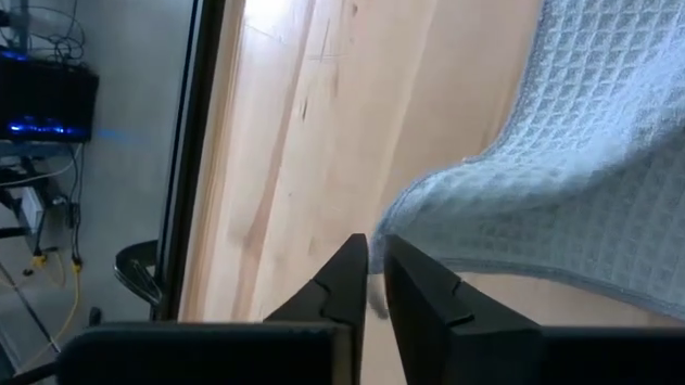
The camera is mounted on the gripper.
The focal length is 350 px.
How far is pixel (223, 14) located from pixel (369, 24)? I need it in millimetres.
151 mm.
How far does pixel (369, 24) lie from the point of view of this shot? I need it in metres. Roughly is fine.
0.22 m.
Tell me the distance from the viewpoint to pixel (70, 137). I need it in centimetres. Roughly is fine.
239 cm.
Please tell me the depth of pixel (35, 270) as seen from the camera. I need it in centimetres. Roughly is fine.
323 cm.
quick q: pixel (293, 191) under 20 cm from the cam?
Nope.
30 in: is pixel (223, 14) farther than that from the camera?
Nope.
